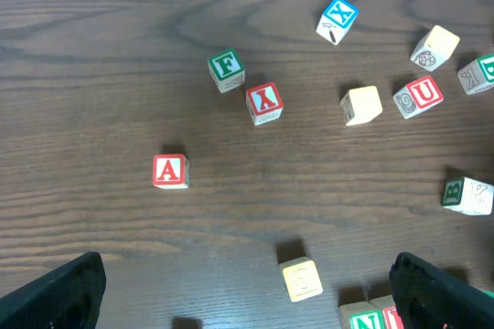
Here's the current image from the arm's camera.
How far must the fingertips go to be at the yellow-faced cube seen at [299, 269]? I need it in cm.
19.5 cm in a straight line.

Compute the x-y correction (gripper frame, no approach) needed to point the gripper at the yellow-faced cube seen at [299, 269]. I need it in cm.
Shift 5.0 cm to the right and 13.4 cm down.

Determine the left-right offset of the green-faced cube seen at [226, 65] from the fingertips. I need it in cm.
That's 1.9 cm to the left.

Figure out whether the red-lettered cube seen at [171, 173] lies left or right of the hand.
Left, that's it.

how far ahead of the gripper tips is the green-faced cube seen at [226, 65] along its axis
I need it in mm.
Approx. 252 mm.

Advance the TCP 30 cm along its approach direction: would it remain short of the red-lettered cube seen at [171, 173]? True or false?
false

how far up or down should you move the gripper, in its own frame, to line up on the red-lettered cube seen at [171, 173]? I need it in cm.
The up/down move of the end effector in its own frame that lines it up with the red-lettered cube seen at [171, 173] is 6.1 cm down.

